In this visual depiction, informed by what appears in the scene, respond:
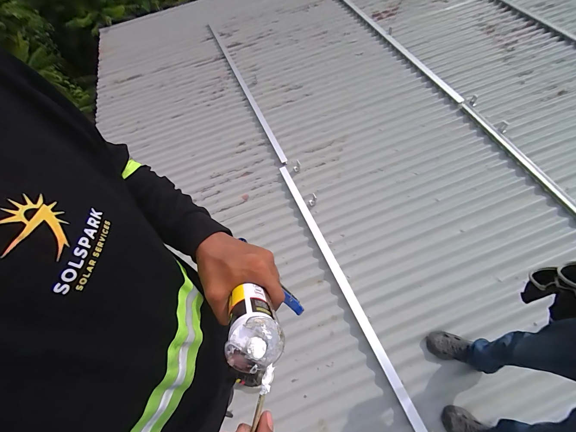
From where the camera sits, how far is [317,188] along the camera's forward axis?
1692 millimetres

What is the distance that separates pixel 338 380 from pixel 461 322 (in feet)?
2.048

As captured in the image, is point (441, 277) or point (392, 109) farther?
point (392, 109)

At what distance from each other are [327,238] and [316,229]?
0.088 meters

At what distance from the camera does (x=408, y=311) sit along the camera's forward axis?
49.42 inches

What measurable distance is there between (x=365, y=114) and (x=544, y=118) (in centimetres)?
109.2

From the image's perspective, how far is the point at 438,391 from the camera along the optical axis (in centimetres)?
110.4

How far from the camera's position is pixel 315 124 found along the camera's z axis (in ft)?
6.657

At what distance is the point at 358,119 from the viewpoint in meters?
1.941

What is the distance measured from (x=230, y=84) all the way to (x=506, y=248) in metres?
2.553

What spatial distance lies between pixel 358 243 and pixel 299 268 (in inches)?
14.54

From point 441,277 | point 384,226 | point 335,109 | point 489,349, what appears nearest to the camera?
point 489,349

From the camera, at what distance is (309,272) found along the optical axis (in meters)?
1.441

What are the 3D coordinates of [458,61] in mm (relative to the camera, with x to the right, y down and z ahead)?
(1370, -1241, 2058)

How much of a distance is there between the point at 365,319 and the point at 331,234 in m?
0.486

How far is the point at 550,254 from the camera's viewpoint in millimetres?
1285

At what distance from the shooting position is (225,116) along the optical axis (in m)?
2.286

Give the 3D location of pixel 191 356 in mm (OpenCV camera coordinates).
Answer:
(-109, 159, 290)

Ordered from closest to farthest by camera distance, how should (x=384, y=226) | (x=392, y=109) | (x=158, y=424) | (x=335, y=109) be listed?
(x=158, y=424)
(x=384, y=226)
(x=392, y=109)
(x=335, y=109)

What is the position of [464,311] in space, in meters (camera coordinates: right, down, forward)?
(0.837, 0.449, 1.208)

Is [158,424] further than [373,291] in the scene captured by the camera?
No

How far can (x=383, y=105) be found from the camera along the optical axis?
195.6 cm

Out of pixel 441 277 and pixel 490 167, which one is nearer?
pixel 441 277
